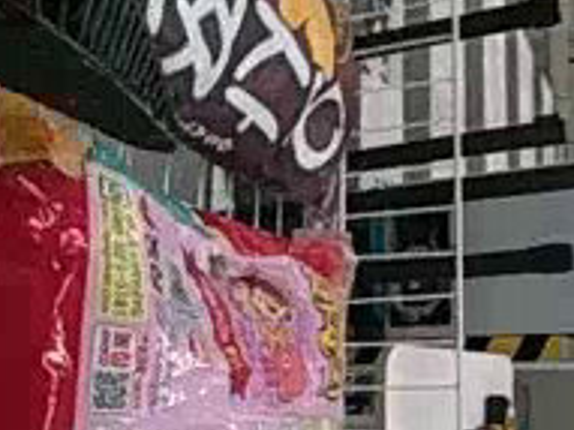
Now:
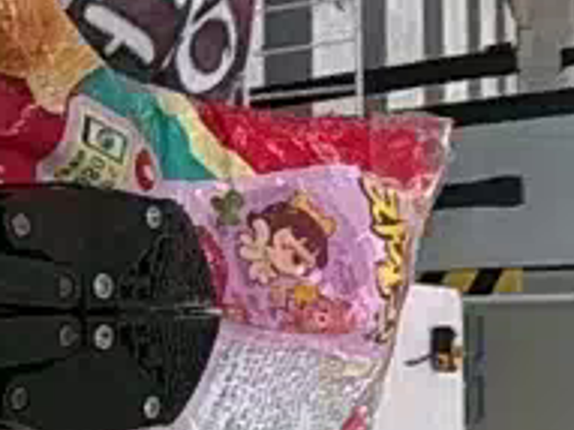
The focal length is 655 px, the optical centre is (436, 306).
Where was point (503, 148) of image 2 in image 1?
[553, 217]
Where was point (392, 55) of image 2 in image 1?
[435, 128]
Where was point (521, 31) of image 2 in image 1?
[559, 102]
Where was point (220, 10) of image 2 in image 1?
[334, 91]
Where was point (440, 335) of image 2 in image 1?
[493, 404]
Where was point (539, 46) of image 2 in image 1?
out of view
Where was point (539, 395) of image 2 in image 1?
out of view
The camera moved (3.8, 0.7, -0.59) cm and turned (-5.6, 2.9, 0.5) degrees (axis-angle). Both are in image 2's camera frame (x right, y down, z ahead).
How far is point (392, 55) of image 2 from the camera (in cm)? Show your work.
Same point in image 1: (435, 128)
Lens distortion: small
Corrected for the turn = (435, 128) rotated by (5.6, -2.9, -0.5) degrees = (399, 57)
Parallax in x = 399 - 392 = 7 px, too small to triangulate
Estimated depth ~ 318.0 cm
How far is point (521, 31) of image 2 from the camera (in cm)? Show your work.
Same point in image 1: (559, 102)
Lens distortion: small
Corrected for the turn = (559, 102) rotated by (5.6, -2.9, -0.5) degrees = (527, 30)
Parallax in x = 527 - 521 = 6 px, too small to triangulate
Estimated depth ~ 613.9 cm
